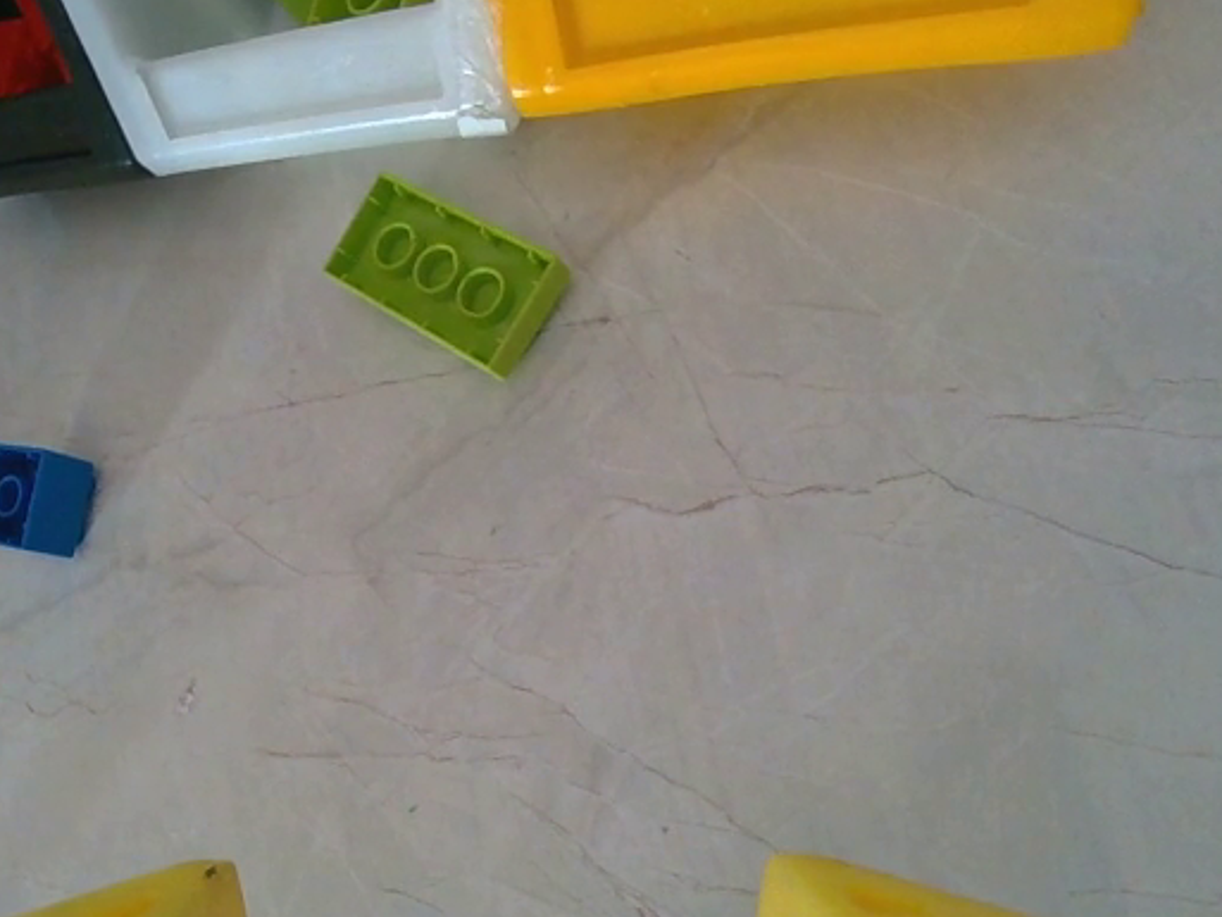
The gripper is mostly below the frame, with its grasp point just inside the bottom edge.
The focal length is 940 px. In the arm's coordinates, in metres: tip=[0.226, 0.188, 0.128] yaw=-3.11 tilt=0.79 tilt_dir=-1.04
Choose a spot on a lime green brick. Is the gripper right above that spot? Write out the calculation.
Lime green brick: at (463, 282)
Going straight down, the gripper lands at: (742, 827)
Error right in the image ≈ -0.056 m
Error up in the image ≈ 0.131 m
Image right, in the arm's axes = (cos(yaw), sin(yaw)) = (cos(-3.11), sin(-3.11)) = (-1.000, -0.032)
Image up, in the arm's axes = (-sin(yaw), cos(yaw)) = (0.032, -1.000)
Move = error right × image right + error up × image up = -0.056 × (-1.000, -0.032) + 0.131 × (0.032, -1.000) = (0.060, -0.129) m
Target = tip + move = (0.226, 0.188) + (0.060, -0.129) = (0.286, 0.059) m
Length of the move = √(0.060² + (-0.129)²) = 0.142 m
Lined up (within 0.02 m)? 0.142 ≥ 0.02, so no
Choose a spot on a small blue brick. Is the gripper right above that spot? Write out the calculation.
Small blue brick: at (29, 501)
Going straight down, the gripper lands at: (742, 827)
Error right in the image ≈ -0.206 m
Error up in the image ≈ 0.094 m
Image right, in the arm's axes = (cos(yaw), sin(yaw)) = (cos(-3.11), sin(-3.11)) = (-1.000, -0.032)
Image up, in the arm's axes = (-sin(yaw), cos(yaw)) = (0.032, -1.000)
Move = error right × image right + error up × image up = -0.206 × (-1.000, -0.032) + 0.094 × (0.032, -1.000) = (0.209, -0.087) m
Target = tip + move = (0.226, 0.188) + (0.209, -0.087) = (0.435, 0.101) m
Length of the move = √(0.209² + (-0.087)²) = 0.226 m
Lined up (within 0.02 m)? 0.226 ≥ 0.02, so no
